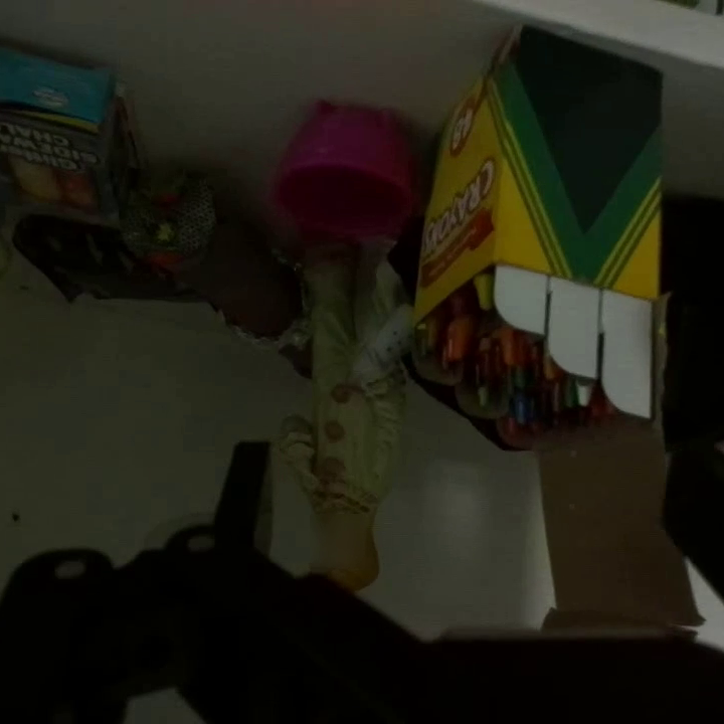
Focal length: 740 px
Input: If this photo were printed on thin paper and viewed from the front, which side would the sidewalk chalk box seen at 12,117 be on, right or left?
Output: Left
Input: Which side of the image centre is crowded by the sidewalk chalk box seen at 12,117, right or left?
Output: Left
